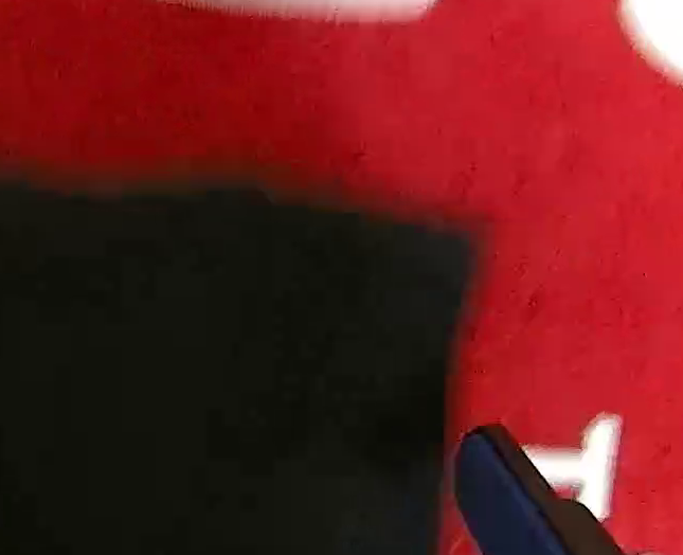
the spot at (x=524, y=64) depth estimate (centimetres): 21.7
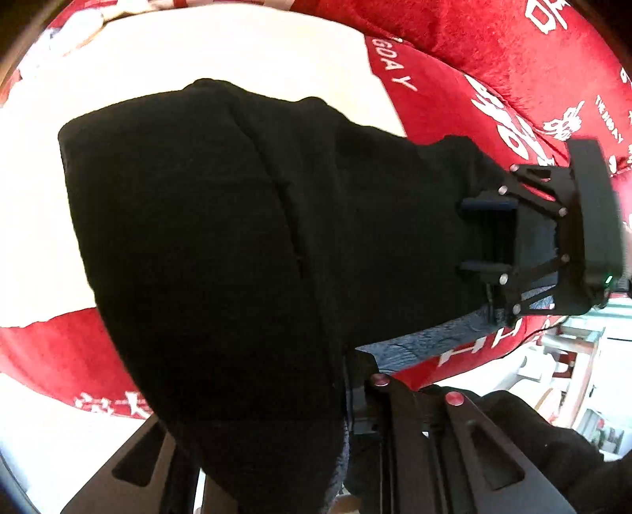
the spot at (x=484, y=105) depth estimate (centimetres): 32.3
